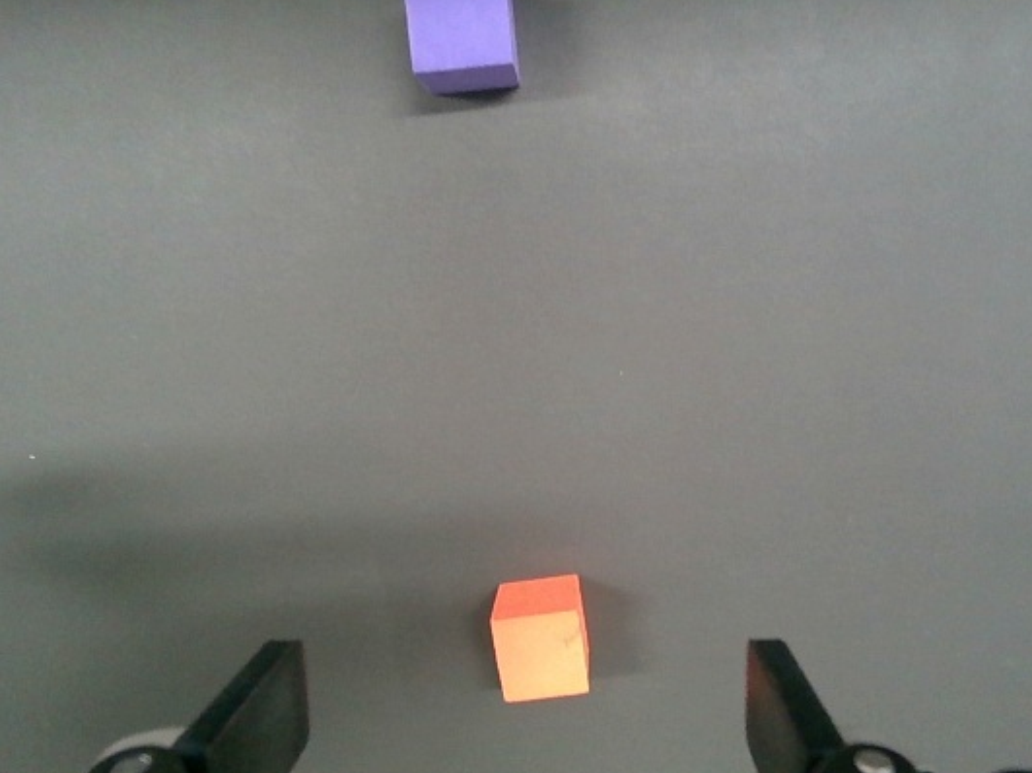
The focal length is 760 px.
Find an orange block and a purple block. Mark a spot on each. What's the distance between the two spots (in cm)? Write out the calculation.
Orange block: at (539, 636), depth ≈ 51.9 cm
Purple block: at (459, 20), depth ≈ 45.1 cm
Gap in the image plane ≈ 39.5 cm
Depth gap = 51.9 − 45.1 = 6.8 cm
Distance = √(gap in the image plane² + depth gap²) = √(39.5² + 6.8²) = 40.1 cm
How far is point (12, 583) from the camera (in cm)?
58.2
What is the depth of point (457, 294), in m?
0.536
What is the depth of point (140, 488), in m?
0.566
